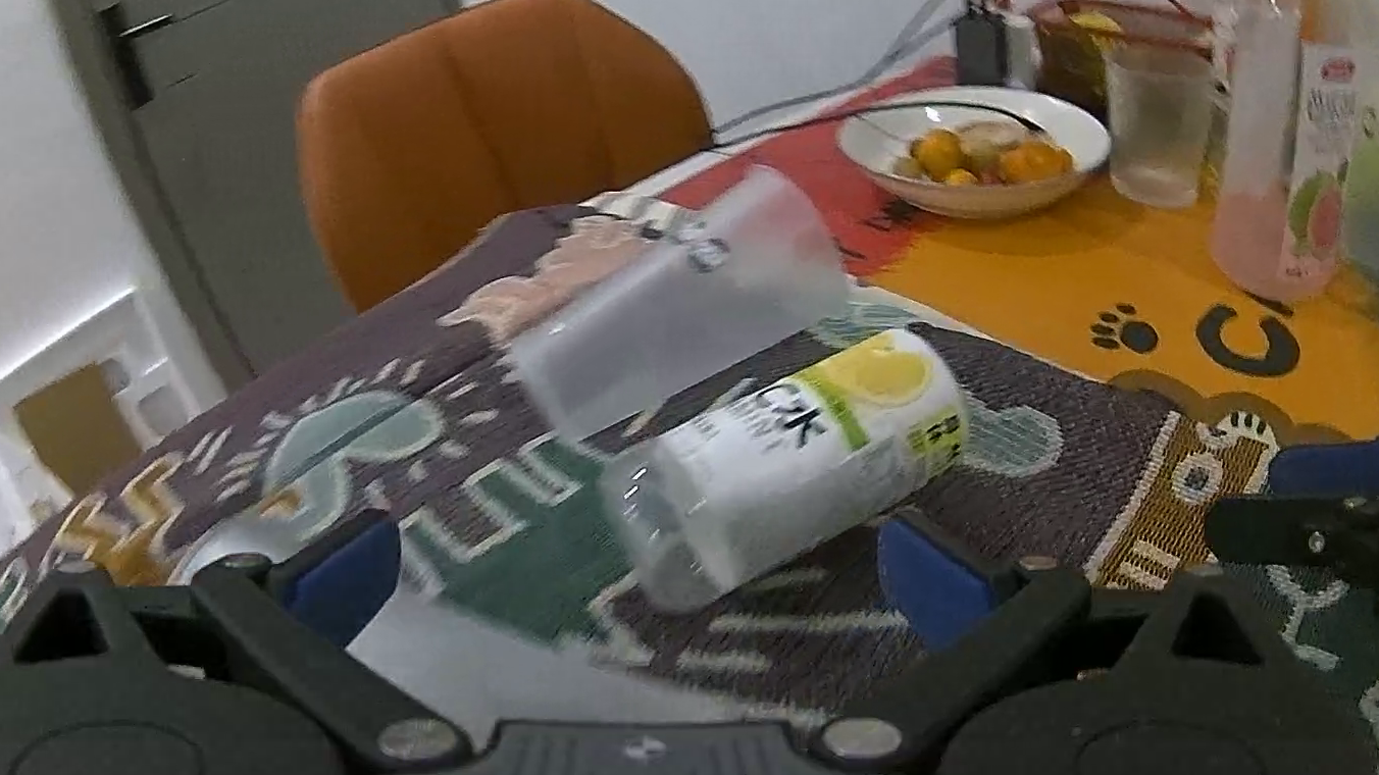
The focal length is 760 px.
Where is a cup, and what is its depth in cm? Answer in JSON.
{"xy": [681, 309], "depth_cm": 34.1}
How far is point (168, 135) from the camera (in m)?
1.302
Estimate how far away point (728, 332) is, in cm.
35.7
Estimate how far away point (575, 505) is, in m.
0.323
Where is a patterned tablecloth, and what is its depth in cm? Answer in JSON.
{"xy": [467, 391], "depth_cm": 40.3}
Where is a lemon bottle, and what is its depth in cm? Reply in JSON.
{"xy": [794, 462], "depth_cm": 24.2}
